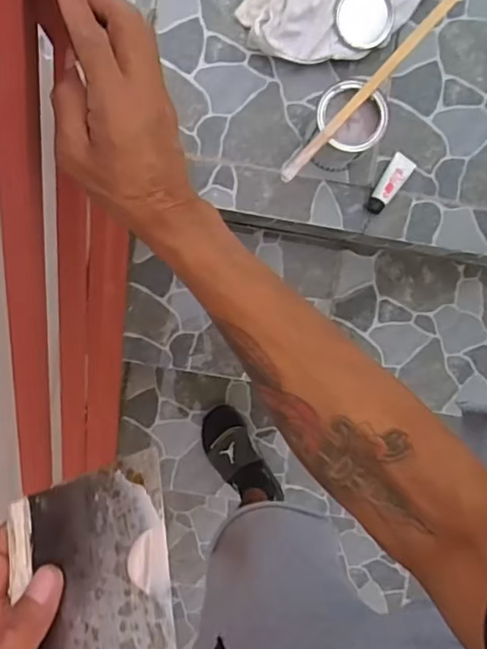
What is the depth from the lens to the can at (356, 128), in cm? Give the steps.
Edge pixels: (345, 79), (345, 167)
True span parallel to the image plane ≈ 13.5 cm
Span in the image = 167 − 79 = 88 px
Focal length ≈ 570 px
Depth = focal length × true span ÷ span in the image = 570 × 13.5 ÷ 88 = 87.4 cm
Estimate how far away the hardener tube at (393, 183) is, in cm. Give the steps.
Edge pixels: (408, 157), (368, 211)
True span parallel to the image plane ≈ 11.1 cm
Span in the image = √((408 − 368)² + (211 − 157)²) = 67 px
Depth = focal length × true span ÷ span in the image = 570 × 11.1 ÷ 67 = 94.4 cm
